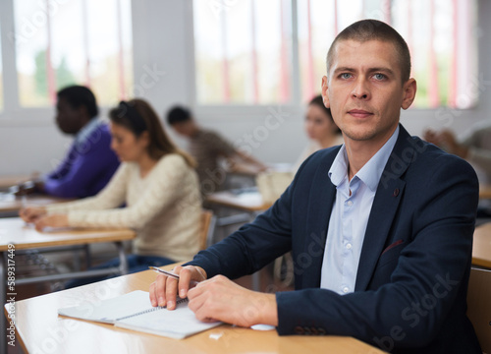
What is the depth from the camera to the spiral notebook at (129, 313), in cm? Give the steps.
Edge pixels: (58, 311), (220, 324)
True span across the line of sight ~ 34.0 cm
Span in the image = sqrt((220 - 58)**2 + (324 - 311)**2) = 163 px
Focal length ~ 520 px
Distance = focal length * true span / span in the image = 520 * 34.0 / 163 = 108.5 cm
